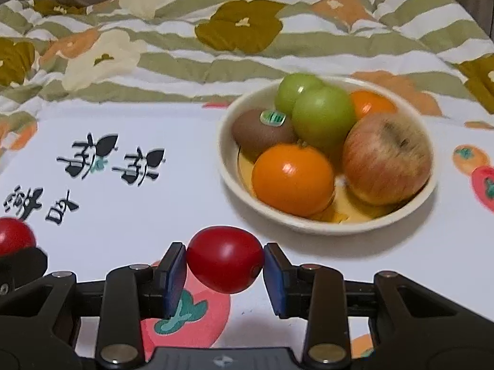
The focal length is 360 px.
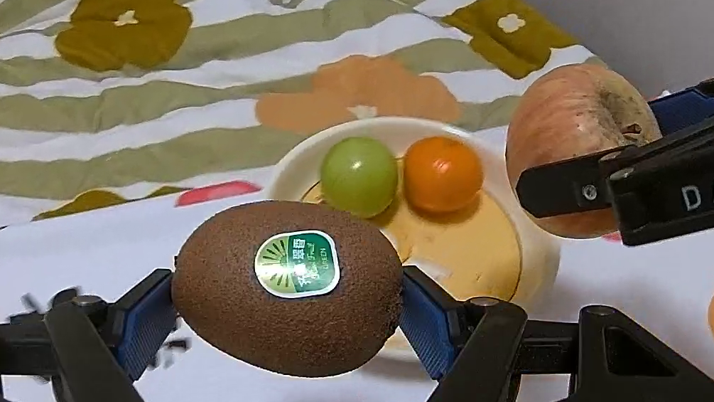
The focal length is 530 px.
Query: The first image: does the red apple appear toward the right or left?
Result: right
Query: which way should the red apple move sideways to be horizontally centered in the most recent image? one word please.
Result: left
